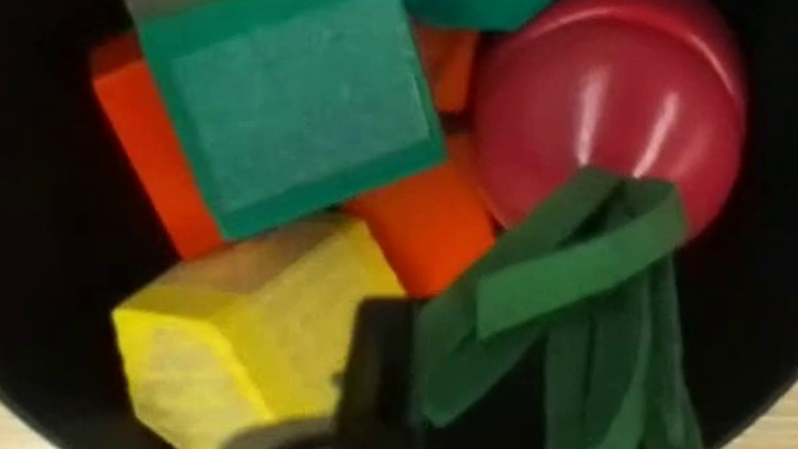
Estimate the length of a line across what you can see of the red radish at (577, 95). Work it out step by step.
Physical size ≈ 4.9 cm
Opposite edges: (473, 90), (747, 105)
Size in pixels = √((747 - 473)² + (105 - 90)²) = 274 px
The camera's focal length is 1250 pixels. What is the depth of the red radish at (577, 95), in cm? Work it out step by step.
Depth = focal length · physical size / size in pixels = 1250 · 4.9 / 274 = 22.4 cm
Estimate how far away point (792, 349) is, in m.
0.224
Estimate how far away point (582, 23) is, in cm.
21.6
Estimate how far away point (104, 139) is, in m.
0.248
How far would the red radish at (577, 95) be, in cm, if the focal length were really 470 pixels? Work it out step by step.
Depth = focal length · physical size / size in pixels = 470 · 4.9 / 274 = 8.4 cm
